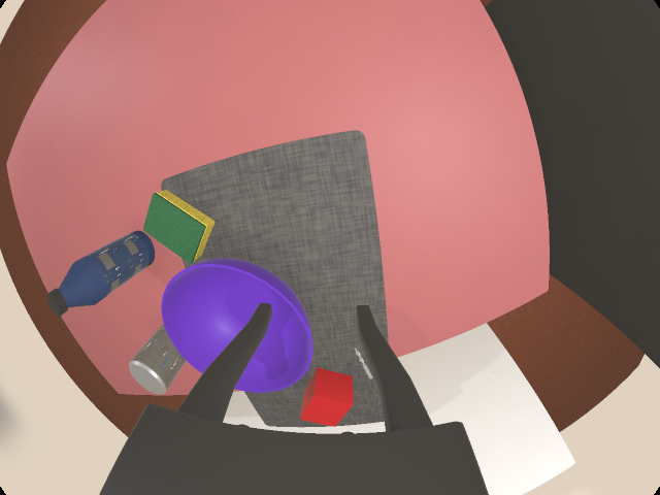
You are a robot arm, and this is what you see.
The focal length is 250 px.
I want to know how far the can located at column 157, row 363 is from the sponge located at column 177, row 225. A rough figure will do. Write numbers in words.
Twenty-one centimetres.
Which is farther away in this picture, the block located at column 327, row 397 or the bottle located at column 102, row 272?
The block.
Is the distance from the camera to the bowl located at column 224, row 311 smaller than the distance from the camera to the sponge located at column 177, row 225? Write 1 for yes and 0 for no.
0
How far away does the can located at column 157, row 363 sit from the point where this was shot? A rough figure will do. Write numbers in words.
Twenty-nine centimetres.
